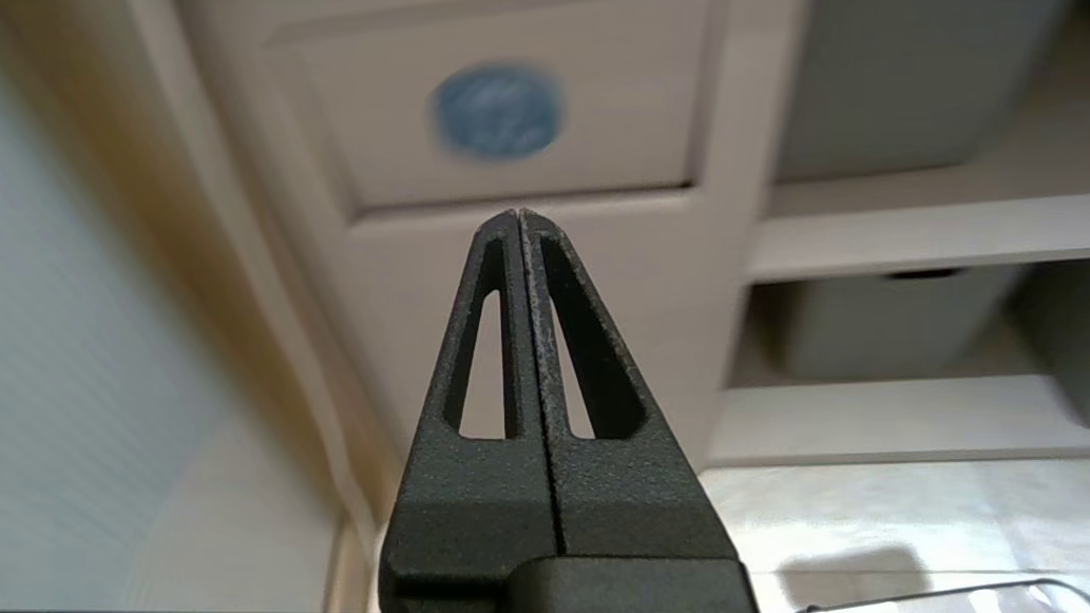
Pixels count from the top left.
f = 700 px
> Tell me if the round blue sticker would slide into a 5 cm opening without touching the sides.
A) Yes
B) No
B
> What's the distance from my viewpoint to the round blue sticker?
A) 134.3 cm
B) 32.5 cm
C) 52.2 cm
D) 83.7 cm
C
